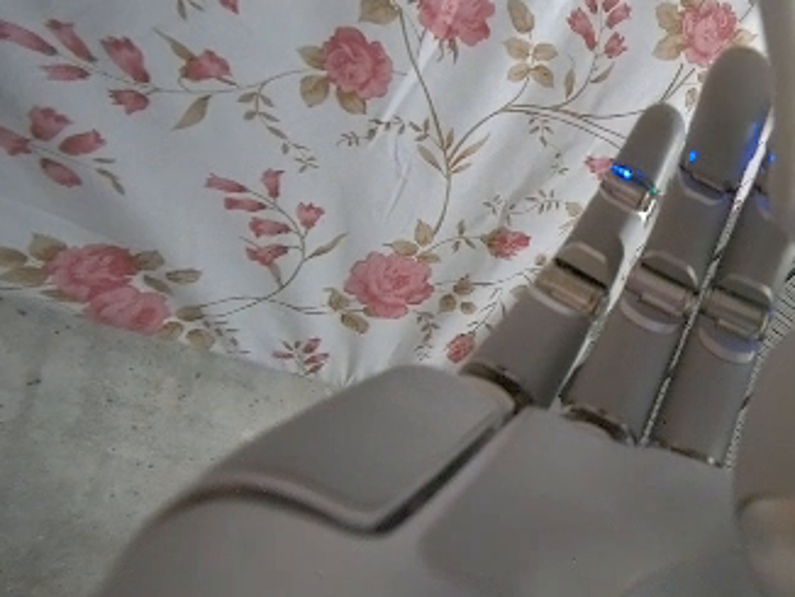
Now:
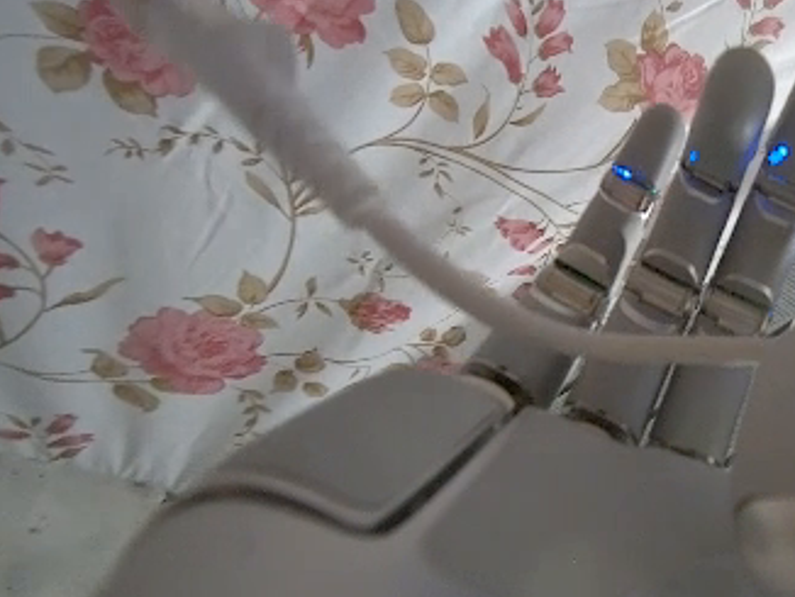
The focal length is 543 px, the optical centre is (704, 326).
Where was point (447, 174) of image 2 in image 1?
[549, 128]
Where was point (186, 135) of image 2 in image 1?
[383, 124]
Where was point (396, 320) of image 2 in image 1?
[520, 247]
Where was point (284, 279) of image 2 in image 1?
[443, 223]
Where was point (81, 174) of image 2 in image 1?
[323, 161]
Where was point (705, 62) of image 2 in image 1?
[731, 11]
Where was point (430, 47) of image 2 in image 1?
[532, 33]
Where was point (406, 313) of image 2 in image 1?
[526, 241]
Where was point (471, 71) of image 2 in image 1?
[560, 46]
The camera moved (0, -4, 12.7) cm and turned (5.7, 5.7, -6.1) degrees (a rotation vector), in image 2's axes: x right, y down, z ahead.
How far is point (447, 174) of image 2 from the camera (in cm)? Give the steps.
In image 1: (549, 128)
Lens distortion: small, but non-square pixels can throw off triangulation
Estimated depth ~ 38.0 cm
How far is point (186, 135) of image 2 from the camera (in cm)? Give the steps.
In image 1: (383, 124)
Lens distortion: small, but non-square pixels can throw off triangulation
Estimated depth ~ 30.7 cm
